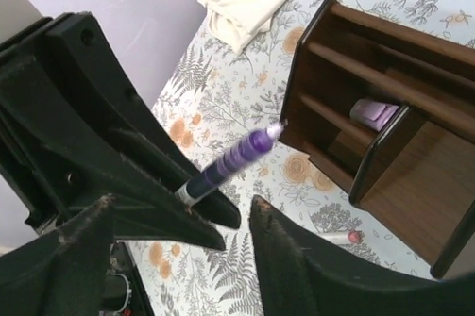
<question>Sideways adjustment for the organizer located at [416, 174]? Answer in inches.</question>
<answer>6.6 inches to the right</answer>
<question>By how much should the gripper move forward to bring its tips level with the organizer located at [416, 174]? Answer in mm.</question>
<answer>80 millimeters</answer>
